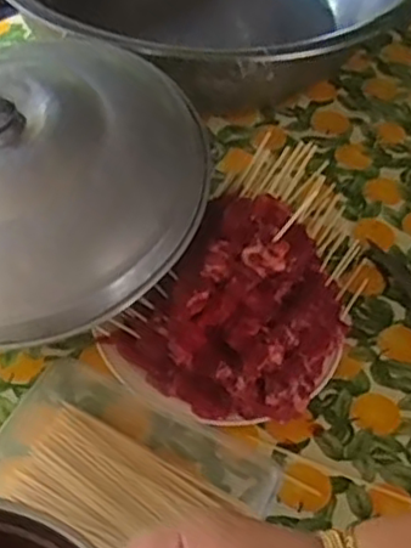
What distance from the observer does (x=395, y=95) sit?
1.130 m

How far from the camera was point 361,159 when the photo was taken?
1017 mm

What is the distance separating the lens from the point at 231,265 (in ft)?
2.305

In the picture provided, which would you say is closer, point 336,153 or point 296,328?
point 296,328

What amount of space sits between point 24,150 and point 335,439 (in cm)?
39.7

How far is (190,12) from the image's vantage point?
1.209 metres

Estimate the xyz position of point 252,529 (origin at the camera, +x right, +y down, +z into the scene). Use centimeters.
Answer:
(2.5, 13.9, 41.3)

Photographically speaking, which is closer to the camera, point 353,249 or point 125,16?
point 353,249

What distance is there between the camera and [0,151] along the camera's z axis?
0.669 m

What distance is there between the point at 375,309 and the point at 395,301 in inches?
0.96

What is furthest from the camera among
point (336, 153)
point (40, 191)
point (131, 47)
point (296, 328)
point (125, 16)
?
point (125, 16)

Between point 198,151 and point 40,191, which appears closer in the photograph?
point 40,191

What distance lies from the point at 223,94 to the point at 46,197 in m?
0.298

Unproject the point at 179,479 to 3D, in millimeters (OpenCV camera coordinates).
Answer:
(-24, 186, 680)

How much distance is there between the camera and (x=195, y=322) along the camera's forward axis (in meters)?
0.688

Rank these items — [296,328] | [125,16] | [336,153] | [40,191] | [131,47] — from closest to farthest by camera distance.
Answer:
[40,191]
[296,328]
[131,47]
[336,153]
[125,16]

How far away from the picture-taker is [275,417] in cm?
71.4

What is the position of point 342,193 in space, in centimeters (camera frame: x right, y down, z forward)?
(16.6, -9.8, 96.9)

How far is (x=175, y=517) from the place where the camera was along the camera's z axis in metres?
0.650

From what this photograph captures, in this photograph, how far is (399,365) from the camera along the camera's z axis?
0.810 metres

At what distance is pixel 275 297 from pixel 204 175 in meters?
0.134

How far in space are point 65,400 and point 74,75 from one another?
313mm

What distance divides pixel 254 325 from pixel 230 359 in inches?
1.51
